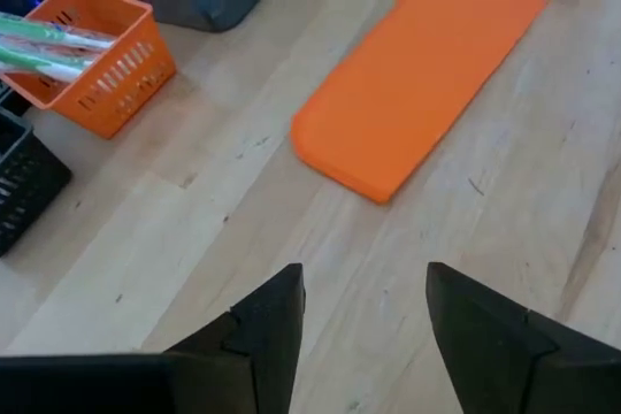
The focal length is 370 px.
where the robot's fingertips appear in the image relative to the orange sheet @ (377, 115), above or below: below
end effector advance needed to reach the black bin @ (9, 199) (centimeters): 15.6
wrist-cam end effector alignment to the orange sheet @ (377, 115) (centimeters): right 2.1, then up 3.1
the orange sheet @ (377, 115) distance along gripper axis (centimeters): 15.3
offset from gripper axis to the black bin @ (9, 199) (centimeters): left 24.1, then down 2.8
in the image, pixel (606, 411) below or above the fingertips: below
